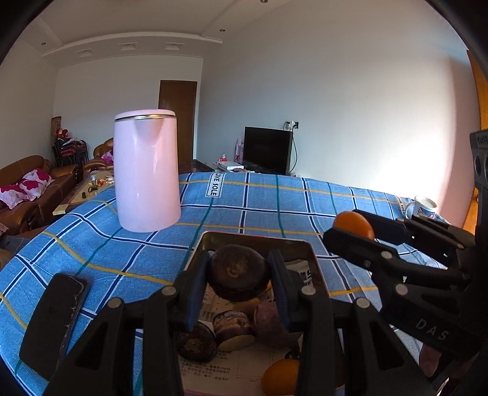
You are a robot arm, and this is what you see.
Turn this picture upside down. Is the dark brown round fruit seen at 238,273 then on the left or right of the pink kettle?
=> Left.
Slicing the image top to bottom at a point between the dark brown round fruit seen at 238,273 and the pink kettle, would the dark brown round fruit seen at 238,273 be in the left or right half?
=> Right.
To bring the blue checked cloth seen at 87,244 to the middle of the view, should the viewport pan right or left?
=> Left.
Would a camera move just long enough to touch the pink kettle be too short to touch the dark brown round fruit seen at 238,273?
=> No.
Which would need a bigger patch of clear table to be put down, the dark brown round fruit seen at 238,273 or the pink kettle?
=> The pink kettle.
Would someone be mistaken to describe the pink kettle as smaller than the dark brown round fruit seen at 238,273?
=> Yes.
